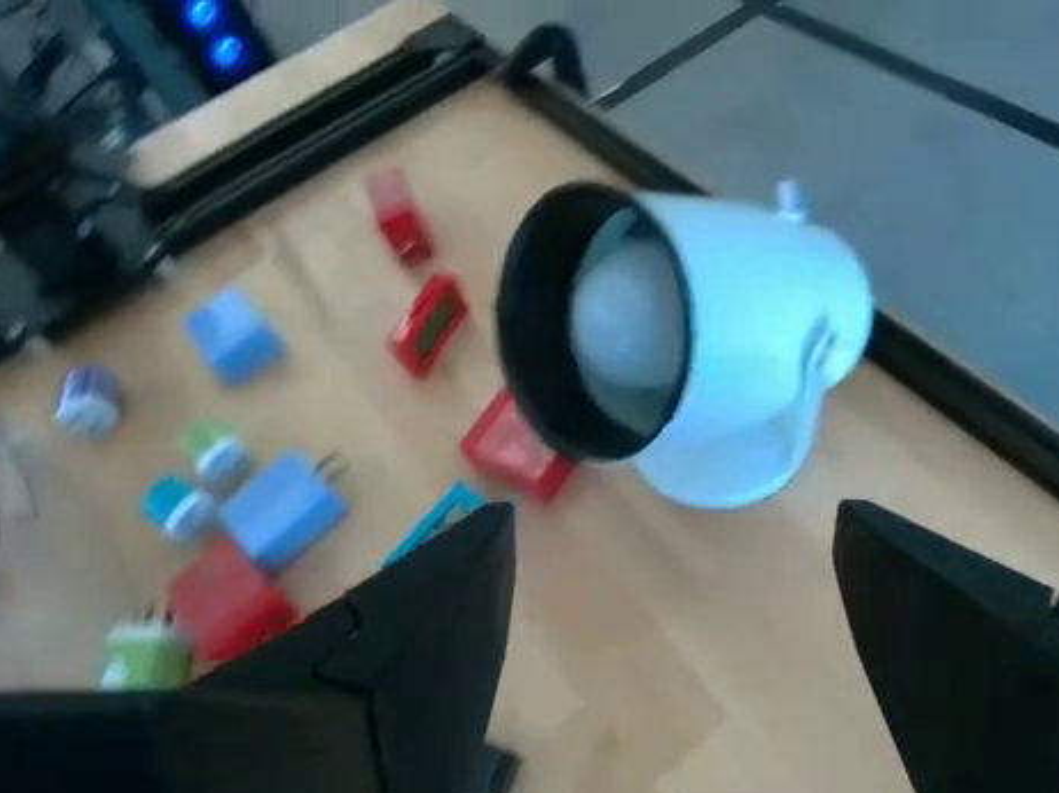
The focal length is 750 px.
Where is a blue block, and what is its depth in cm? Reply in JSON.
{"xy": [283, 512], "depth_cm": 41.6}
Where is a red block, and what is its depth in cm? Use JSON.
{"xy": [232, 608], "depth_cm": 38.8}
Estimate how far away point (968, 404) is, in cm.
39.0
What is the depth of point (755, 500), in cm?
39.5
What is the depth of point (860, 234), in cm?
159.6
